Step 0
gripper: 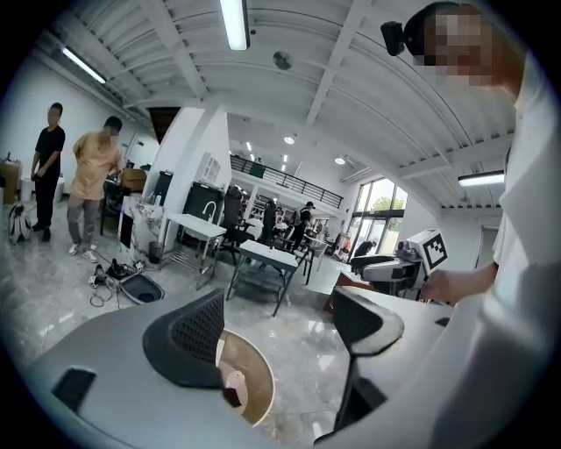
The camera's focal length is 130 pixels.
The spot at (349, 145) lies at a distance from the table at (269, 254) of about 211 centimetres.
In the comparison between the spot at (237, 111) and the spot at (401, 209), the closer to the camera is the spot at (237, 111).
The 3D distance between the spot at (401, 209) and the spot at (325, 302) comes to 454 centimetres.
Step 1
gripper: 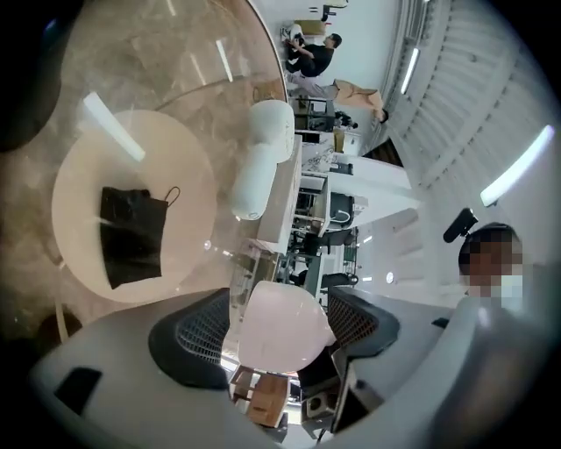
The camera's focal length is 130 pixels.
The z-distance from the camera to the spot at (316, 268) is 124 centimetres.
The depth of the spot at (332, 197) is 213 centimetres.
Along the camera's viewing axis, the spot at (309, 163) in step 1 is 190 centimetres out.
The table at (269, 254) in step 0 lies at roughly 161 centimetres from the camera.
